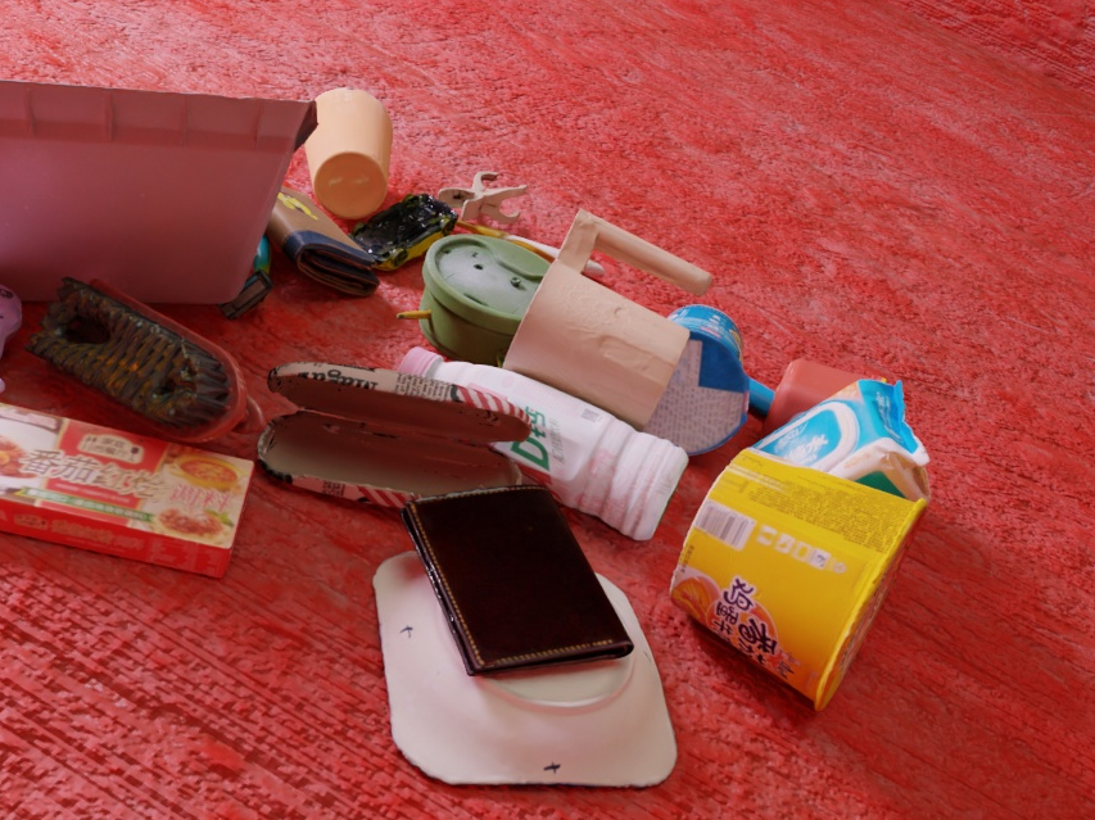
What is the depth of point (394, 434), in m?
0.674
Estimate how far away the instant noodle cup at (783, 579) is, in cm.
70.5
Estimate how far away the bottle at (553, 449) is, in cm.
77.5
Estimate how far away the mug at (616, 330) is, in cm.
79.7
